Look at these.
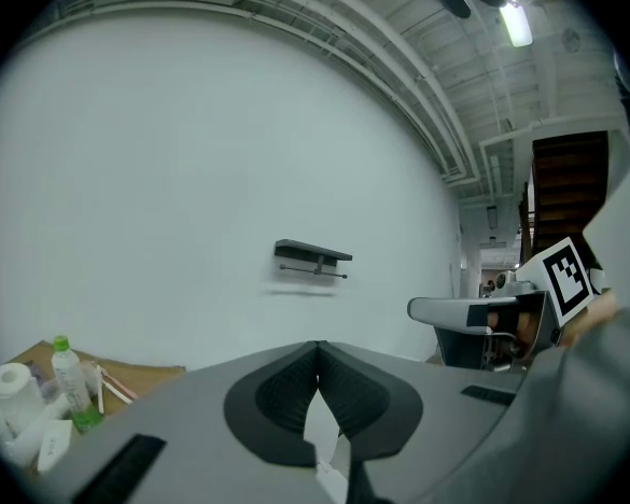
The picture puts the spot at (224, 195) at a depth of 0.469 m.
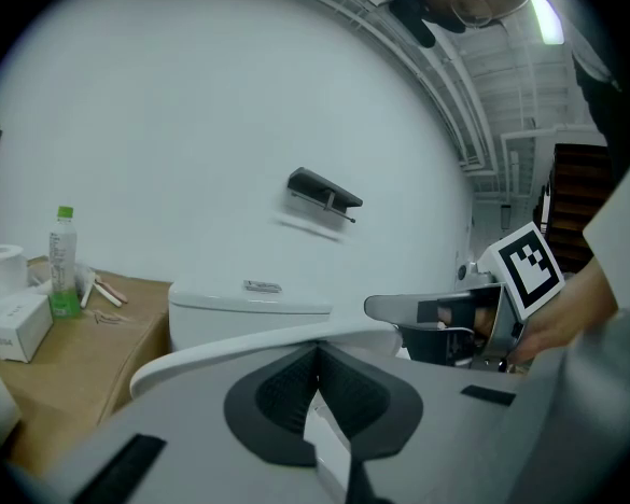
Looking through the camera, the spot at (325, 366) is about 0.087 m away.
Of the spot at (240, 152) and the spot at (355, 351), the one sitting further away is the spot at (240, 152).
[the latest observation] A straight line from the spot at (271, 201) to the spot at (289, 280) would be 0.288 m long.
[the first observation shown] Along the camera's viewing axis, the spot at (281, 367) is 0.069 m out.
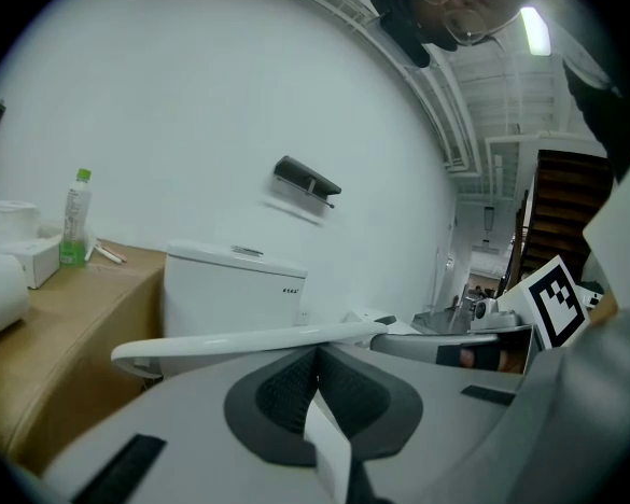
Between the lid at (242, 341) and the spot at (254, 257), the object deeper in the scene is the spot at (254, 257).
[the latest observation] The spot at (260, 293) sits 0.385 m from the camera.
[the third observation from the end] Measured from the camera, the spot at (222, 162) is 0.467 m away.
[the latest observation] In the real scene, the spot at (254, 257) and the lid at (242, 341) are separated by 0.334 m, point to point.
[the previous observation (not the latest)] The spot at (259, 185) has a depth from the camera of 0.505 m.
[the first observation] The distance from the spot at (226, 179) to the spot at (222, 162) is 0.067 m.
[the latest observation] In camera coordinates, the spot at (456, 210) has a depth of 2.445 m.
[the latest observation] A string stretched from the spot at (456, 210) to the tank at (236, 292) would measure 3.608 m.
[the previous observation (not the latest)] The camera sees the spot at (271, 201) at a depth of 0.534 m.
